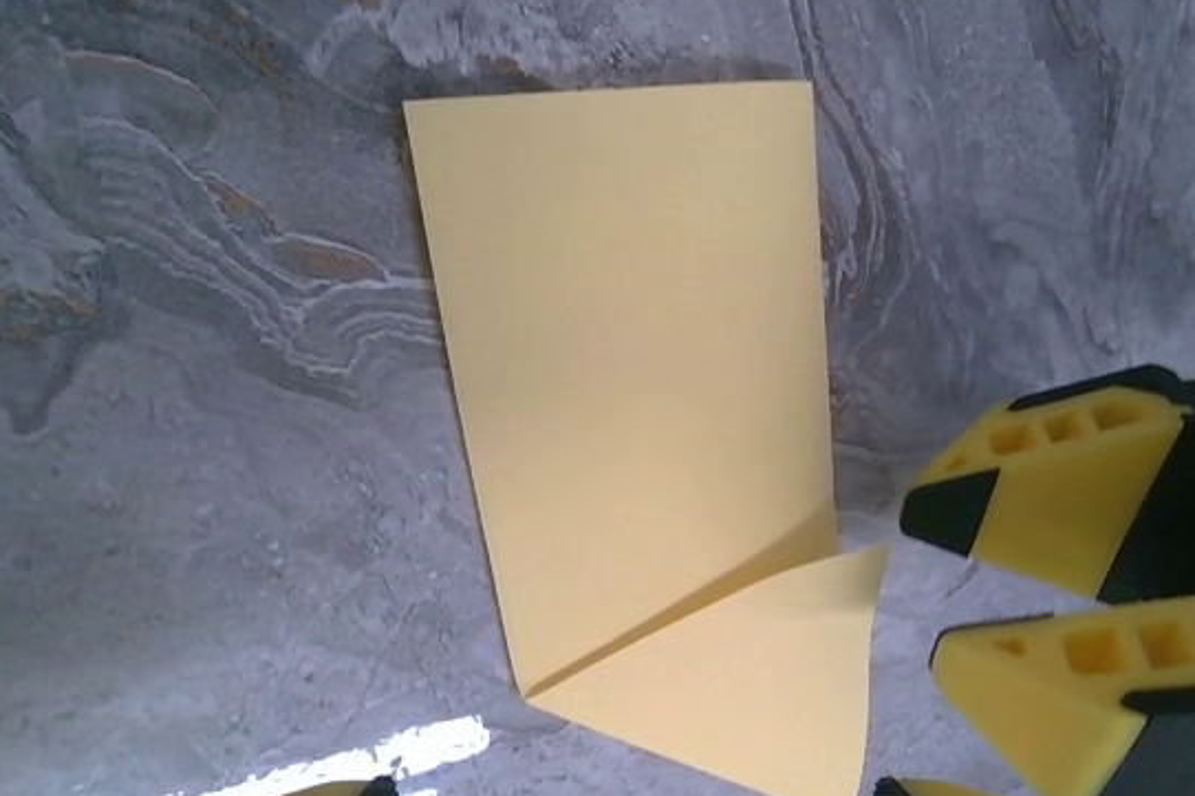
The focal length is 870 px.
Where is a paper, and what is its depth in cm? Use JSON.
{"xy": [625, 234], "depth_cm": 15.6}
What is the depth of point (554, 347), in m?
0.149
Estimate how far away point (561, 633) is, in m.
0.160
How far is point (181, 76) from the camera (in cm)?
10.4
